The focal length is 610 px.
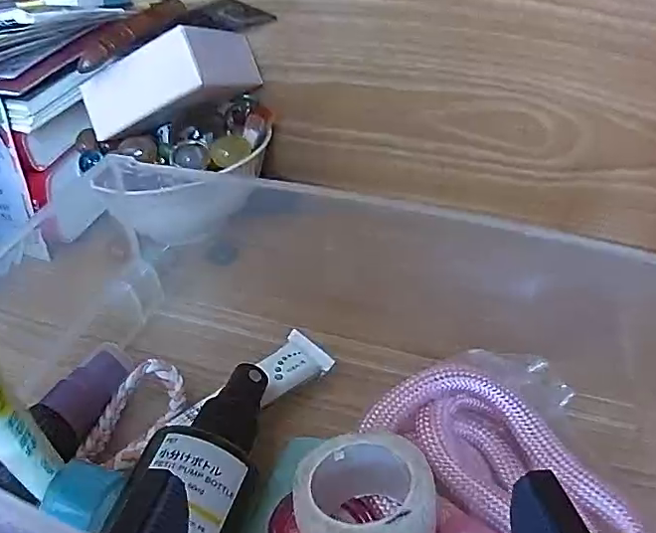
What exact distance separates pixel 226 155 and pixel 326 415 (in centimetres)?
14.2

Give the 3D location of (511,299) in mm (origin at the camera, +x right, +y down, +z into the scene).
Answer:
(70, 12, 228)

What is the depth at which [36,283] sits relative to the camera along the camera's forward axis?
9.13 inches

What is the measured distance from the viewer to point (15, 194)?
319 mm

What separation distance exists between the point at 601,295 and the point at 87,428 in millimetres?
202

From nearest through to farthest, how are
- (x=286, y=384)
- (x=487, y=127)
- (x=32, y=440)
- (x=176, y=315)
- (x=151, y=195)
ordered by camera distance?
(x=32, y=440) → (x=286, y=384) → (x=151, y=195) → (x=176, y=315) → (x=487, y=127)

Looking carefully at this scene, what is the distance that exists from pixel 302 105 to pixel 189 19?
0.292ft

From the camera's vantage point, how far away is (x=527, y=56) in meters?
0.29

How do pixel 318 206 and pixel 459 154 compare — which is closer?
pixel 318 206

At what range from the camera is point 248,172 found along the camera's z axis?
31.8cm

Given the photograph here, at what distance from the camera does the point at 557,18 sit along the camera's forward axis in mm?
276

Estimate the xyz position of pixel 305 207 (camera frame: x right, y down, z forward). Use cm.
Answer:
(-0.9, -2.3, 24.0)

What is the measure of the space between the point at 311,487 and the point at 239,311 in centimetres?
14.6

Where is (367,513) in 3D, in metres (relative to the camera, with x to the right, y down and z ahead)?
(0.011, 0.067, 0.157)

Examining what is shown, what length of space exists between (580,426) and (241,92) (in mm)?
248

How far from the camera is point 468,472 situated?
0.19 meters

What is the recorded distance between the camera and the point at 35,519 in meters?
0.12

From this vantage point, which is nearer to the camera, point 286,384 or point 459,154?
point 286,384

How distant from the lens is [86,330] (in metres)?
0.27

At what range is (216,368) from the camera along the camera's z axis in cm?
26.5

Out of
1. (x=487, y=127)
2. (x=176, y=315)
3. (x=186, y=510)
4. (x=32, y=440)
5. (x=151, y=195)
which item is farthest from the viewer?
(x=487, y=127)

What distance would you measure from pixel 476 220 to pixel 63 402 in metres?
0.17

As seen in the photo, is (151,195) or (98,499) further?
(151,195)
